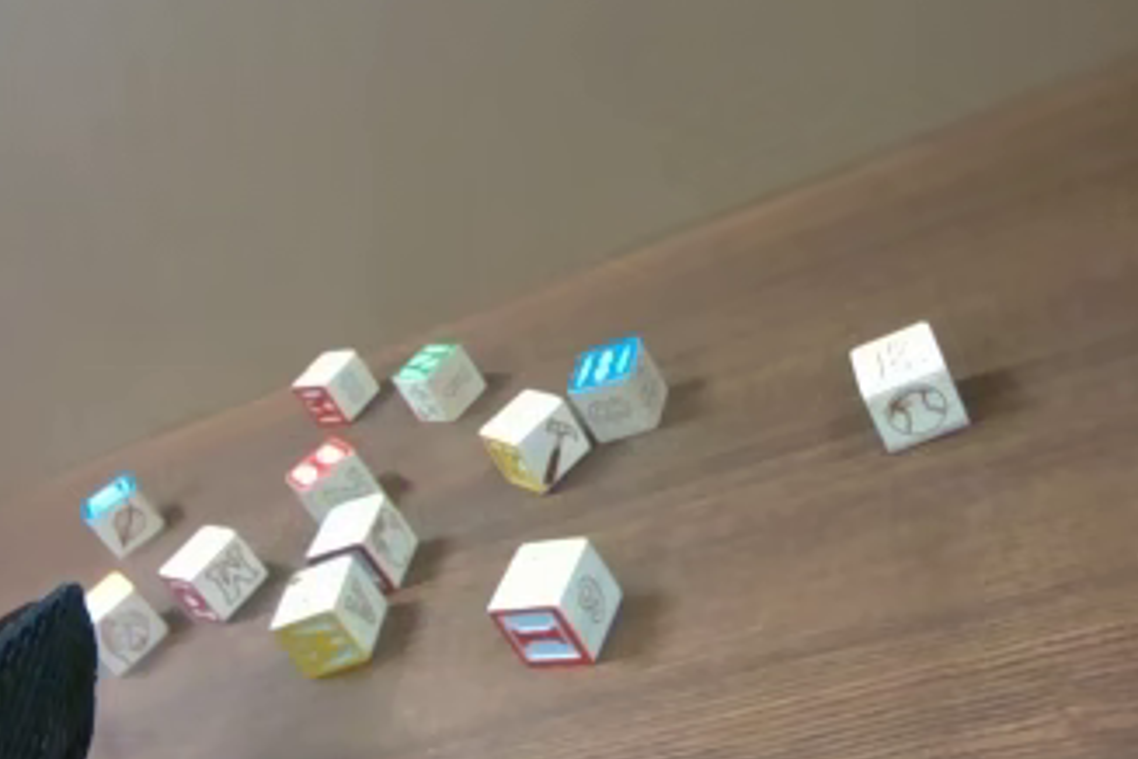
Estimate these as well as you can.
How wide is the blue-faced cube at (617,388), for grasping purposes? (in m) Format: JSON

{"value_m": 0.035}

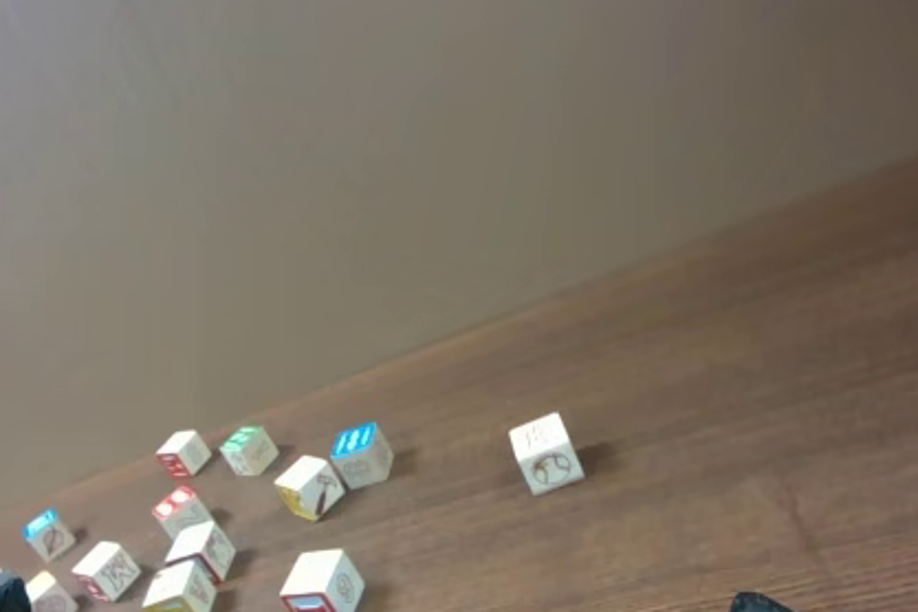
How wide is the shell-and-W cube at (311,489), for grasping purposes? (in m) Format: JSON

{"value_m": 0.039}

